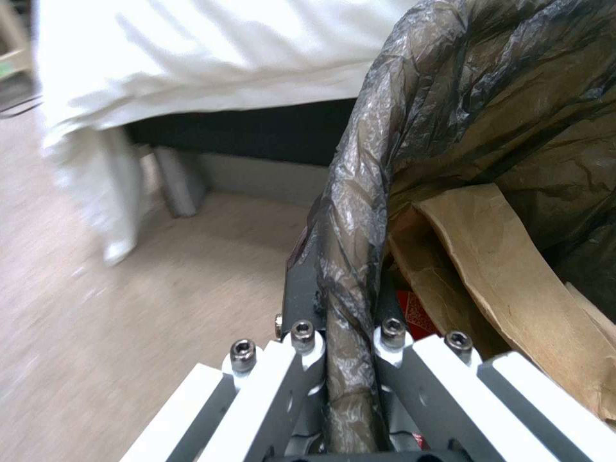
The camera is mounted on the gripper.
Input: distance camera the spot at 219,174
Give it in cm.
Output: 90.1 cm
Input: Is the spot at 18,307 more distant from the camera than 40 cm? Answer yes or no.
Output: Yes
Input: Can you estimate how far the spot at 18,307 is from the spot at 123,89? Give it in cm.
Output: 52.1 cm
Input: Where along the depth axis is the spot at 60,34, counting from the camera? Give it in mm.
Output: 538 mm
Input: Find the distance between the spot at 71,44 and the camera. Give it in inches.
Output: 21.3 in
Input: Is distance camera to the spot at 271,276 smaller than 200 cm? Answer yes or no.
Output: Yes
